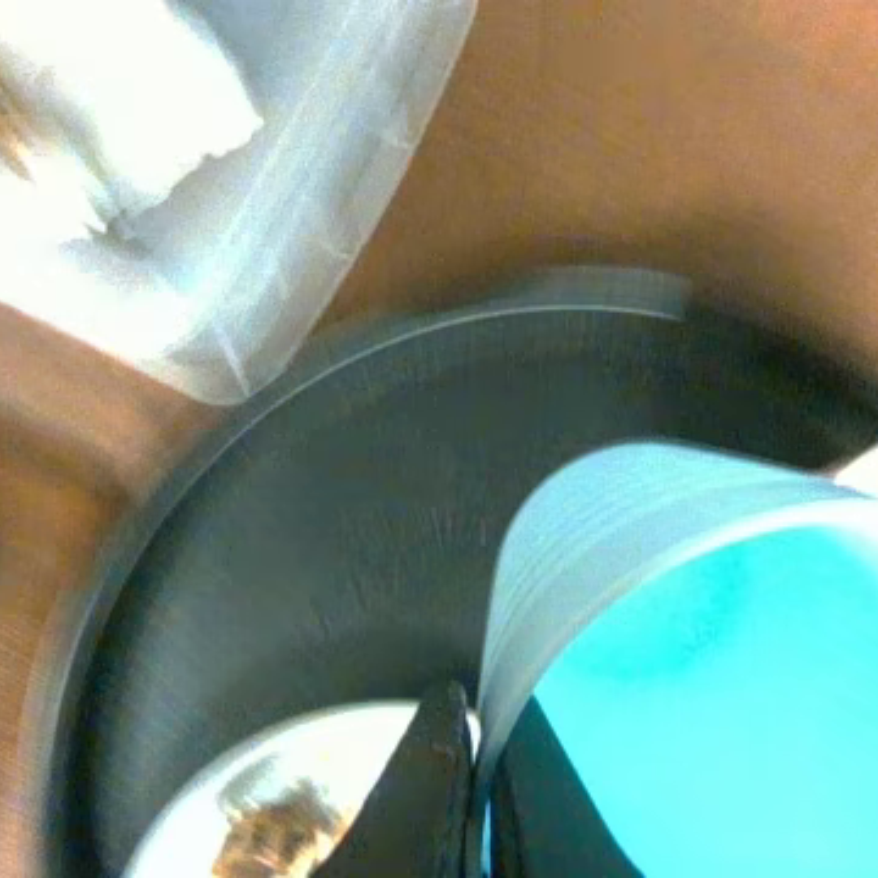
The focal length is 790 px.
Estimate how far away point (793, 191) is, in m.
0.300
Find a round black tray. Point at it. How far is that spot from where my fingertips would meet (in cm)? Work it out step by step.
Where the fingertips would meet: at (476, 726), depth ≈ 9.5 cm
Round black tray: at (293, 586), depth ≈ 28.5 cm
Ahead = object depth - fingertip depth = 28.5 - 9.5 = 19.0 cm
Right of the fingertips ≈ -6.6 cm
Down from the fingertips ≈ 1.9 cm
Distance = √(ahead² + right² + down²) = √(19.0² + (-6.6)² + 1.9²) = 20.2 cm
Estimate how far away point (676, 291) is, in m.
0.297
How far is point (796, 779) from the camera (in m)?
0.161
